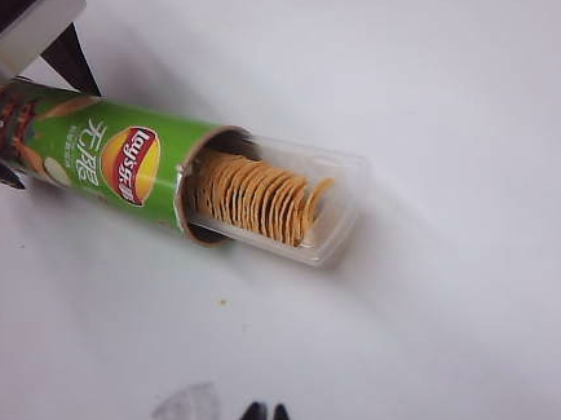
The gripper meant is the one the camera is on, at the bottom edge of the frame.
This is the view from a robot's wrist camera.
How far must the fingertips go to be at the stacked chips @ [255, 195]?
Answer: 203mm
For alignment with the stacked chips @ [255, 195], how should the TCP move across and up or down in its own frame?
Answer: 28mm to the left and 77mm down
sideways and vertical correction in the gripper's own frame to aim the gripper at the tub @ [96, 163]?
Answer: 120mm to the left and 78mm down
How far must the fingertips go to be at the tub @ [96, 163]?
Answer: 262mm
